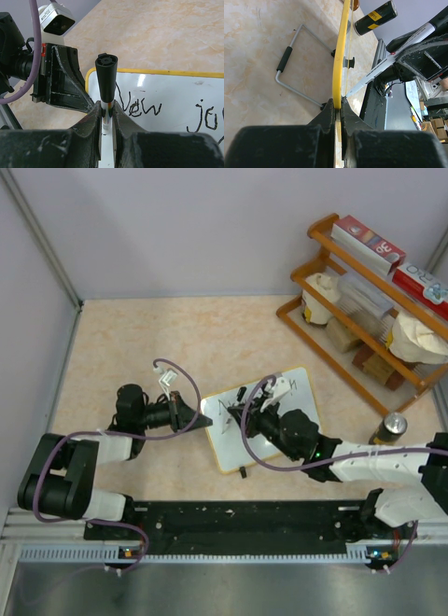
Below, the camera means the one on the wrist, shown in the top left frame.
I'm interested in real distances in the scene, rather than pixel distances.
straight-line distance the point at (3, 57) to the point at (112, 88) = 23.1 centimeters
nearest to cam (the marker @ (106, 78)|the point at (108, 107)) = the marker @ (106, 78)
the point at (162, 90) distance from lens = 17.0 centimeters
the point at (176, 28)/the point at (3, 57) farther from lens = the point at (176, 28)
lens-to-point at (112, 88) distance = 9.1 centimeters
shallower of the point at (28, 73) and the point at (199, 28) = the point at (28, 73)
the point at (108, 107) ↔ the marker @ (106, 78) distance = 4.1 centimeters
